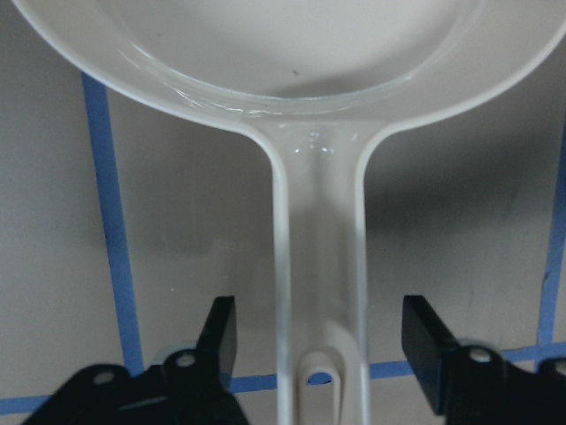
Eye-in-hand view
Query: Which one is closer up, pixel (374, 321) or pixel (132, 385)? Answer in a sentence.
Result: Comparing pixel (374, 321) with pixel (132, 385), the nearer to the camera is pixel (132, 385).
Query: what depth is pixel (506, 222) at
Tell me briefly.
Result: The depth at pixel (506, 222) is 23 centimeters.
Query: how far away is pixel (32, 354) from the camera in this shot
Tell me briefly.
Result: The picture puts pixel (32, 354) at a depth of 21 centimeters.
